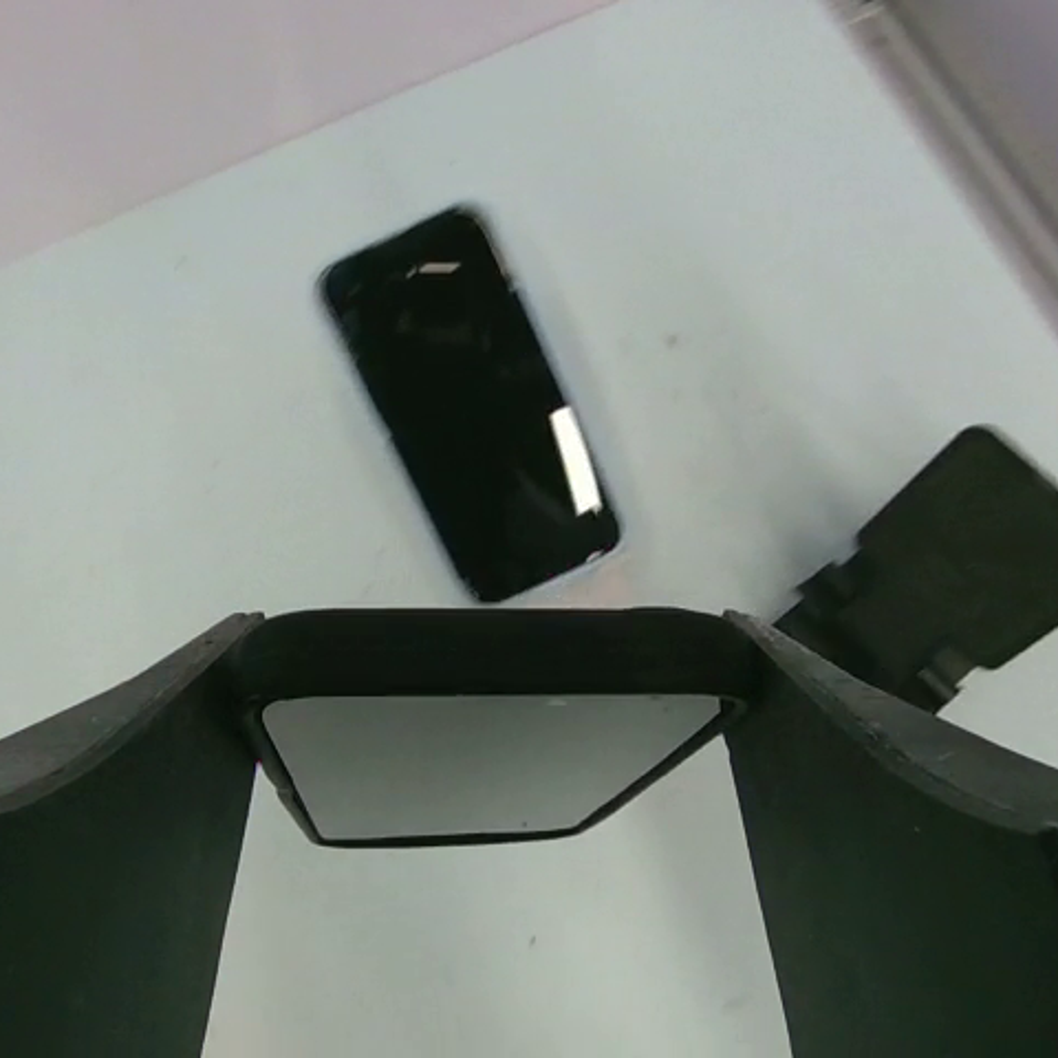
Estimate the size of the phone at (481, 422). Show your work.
True size: about 14.2 cm
Edge pixels: (392, 235), (555, 575)
Apparent size = sqrt((555 - 392)^2 + (575 - 235)^2) = 377 px
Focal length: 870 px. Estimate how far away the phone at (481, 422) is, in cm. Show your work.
Depth = focal length * true size / apparent size = 870 * 14.2 / 377 = 32.8 cm
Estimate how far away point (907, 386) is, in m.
0.427
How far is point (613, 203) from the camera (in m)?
0.490
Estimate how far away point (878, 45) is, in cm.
52.7
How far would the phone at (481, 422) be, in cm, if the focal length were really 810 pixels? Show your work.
Depth = focal length * true size / apparent size = 810 * 14.2 / 377 = 30.5 cm
